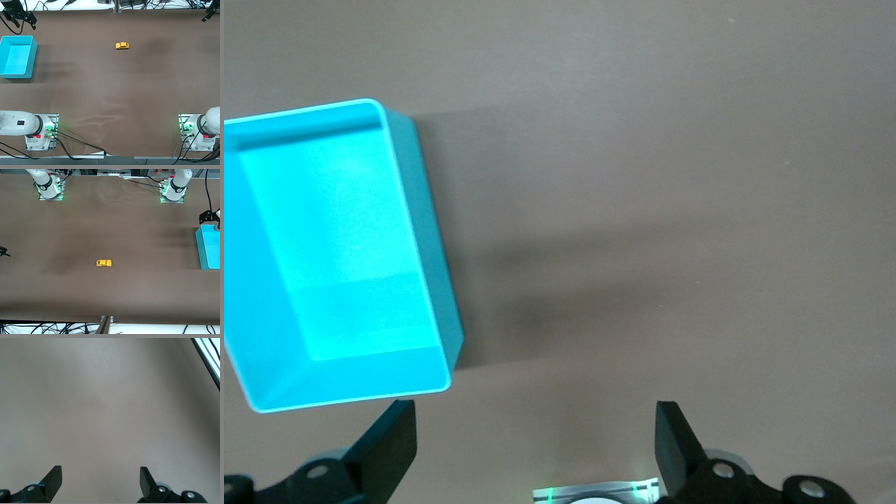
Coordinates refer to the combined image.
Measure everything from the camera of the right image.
Could you tell me how far to the left or right the bin located at (431, 247) is from the fingers? Answer in a sentence.
Answer: It's 0.143 m to the left.
how much further forward from the jaw tips to the bin located at (431, 247)
Tell me briefly.
Answer: 0.311 m ahead.
